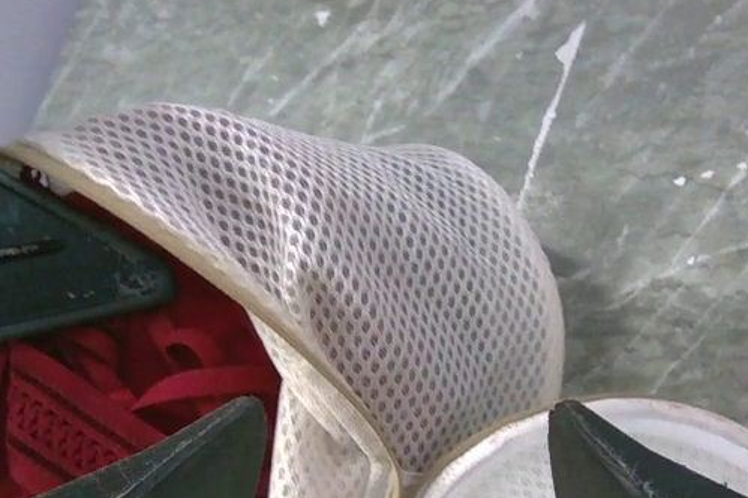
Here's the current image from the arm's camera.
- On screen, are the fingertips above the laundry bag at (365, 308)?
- No.
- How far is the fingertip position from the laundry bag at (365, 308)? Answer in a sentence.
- From the fingertips, the distance to the laundry bag at (365, 308) comes to 2.2 in.
